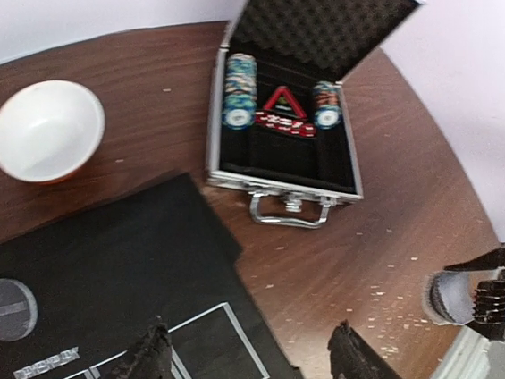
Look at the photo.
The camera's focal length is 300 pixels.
Query: Which is closer to the end-of-arm tool, the case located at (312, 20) or the grey disc located at (8, 304)?
Result: the grey disc
